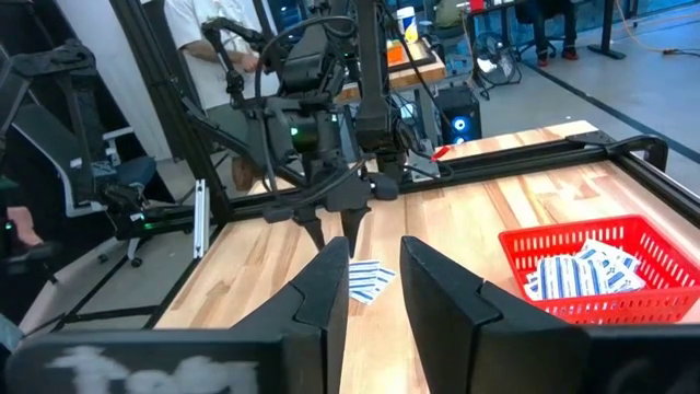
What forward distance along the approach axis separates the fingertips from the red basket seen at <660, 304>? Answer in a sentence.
Projected onto the approach axis, the distance from the fingertips to the red basket seen at <660, 304> comes to 0.166 m.

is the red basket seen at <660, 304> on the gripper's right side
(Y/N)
Y

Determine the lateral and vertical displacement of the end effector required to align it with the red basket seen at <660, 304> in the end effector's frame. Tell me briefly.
It's 0.270 m to the right and 0.148 m down.

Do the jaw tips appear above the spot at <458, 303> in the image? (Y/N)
Y.

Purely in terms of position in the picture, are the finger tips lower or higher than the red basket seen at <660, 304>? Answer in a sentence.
The finger tips are higher in the picture.

